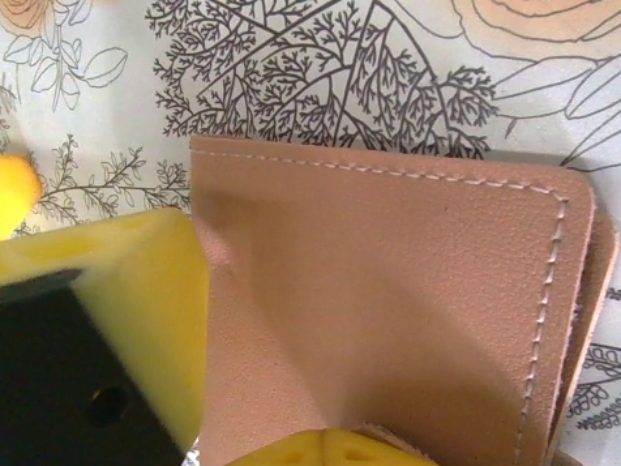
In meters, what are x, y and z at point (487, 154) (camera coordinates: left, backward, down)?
(-0.028, -0.081, -0.012)

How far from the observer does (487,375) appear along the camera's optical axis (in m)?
0.077

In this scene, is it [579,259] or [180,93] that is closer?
[579,259]

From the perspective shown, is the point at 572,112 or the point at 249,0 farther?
the point at 249,0

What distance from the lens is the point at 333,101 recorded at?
0.096 meters

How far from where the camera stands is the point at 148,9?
121mm

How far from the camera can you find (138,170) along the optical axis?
136 mm

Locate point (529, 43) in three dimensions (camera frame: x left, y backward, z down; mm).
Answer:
(-32, -74, -27)

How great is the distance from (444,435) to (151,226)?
0.061 metres

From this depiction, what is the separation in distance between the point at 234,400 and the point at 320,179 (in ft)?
0.186

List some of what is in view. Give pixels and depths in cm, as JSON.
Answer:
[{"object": "card holder", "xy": [418, 289], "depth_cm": 8.2}]

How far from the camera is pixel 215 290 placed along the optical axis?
111 mm

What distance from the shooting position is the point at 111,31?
0.131 meters

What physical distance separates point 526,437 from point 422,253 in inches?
1.27

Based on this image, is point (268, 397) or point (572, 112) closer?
point (572, 112)

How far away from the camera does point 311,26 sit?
0.096m

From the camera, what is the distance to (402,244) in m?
0.082

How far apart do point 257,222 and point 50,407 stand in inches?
1.96
